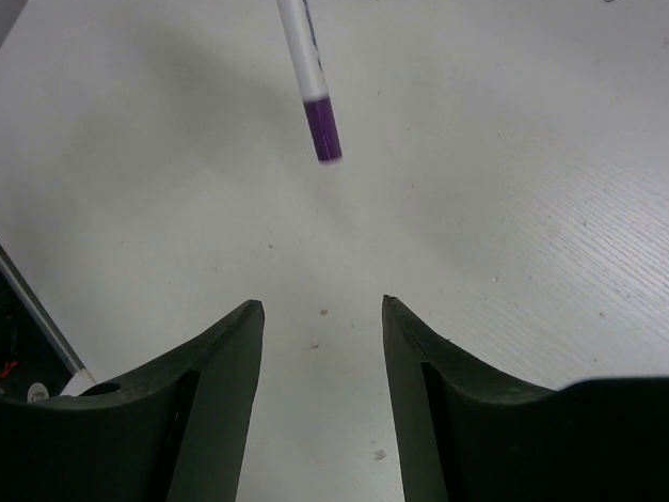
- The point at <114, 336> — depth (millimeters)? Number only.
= 395
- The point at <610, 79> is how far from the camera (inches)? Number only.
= 10.5
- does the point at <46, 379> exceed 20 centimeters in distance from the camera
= Yep.
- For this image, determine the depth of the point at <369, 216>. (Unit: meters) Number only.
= 0.316
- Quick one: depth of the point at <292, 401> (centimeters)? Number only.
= 32.3
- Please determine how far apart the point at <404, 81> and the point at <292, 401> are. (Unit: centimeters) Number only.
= 25.7
